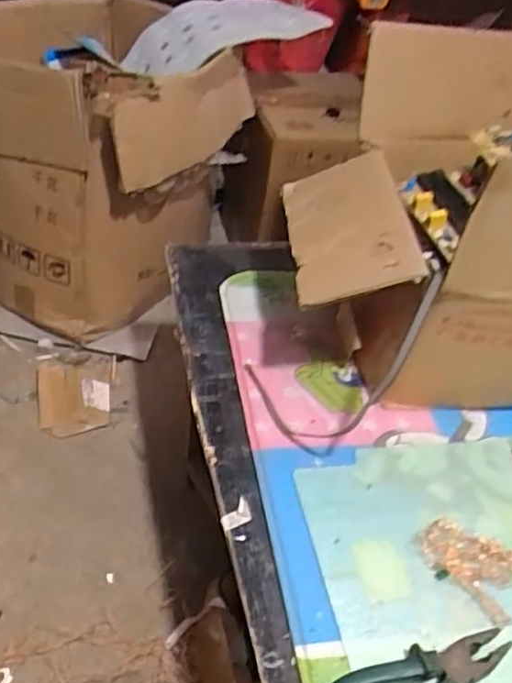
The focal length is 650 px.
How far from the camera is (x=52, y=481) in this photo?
943 mm

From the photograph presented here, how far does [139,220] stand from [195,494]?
0.456 m

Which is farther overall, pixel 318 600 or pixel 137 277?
pixel 137 277

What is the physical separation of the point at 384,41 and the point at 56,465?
2.366 feet

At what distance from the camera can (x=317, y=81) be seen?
1519 millimetres

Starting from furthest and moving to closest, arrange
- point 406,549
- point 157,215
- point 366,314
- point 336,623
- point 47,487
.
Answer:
point 157,215 → point 47,487 → point 366,314 → point 406,549 → point 336,623

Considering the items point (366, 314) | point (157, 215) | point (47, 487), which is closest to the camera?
point (366, 314)

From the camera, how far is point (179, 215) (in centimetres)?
115.3

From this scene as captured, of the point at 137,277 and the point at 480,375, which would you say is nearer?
the point at 480,375

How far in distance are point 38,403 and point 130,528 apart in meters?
0.294

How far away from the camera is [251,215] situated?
1.615 meters

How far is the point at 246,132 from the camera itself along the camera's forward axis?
1257mm

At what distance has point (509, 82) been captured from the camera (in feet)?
2.917

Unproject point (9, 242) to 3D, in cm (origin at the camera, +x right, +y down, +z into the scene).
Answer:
(-42.4, -16.9, 111.0)

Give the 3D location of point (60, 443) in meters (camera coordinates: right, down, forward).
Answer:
(-0.308, 0.160, 1.000)

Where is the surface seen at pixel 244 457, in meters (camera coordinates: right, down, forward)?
(-0.012, 0.119, 0.660)

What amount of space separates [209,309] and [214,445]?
235 mm

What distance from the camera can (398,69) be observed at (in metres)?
0.804

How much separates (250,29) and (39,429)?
77.9 cm

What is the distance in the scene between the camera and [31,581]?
0.821m

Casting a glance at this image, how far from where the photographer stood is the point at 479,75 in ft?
2.850

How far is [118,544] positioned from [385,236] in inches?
20.98

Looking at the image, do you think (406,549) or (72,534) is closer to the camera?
(406,549)
